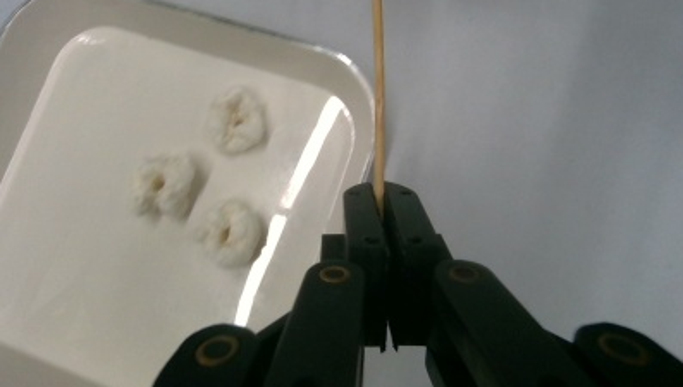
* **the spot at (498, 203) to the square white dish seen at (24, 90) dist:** 193 mm
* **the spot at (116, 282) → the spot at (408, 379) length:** 116 mm
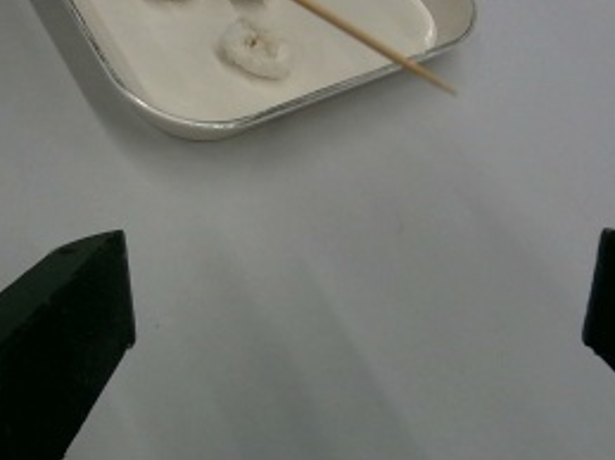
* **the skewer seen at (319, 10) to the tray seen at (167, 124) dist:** 90 mm
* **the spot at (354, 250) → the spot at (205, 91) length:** 72 mm
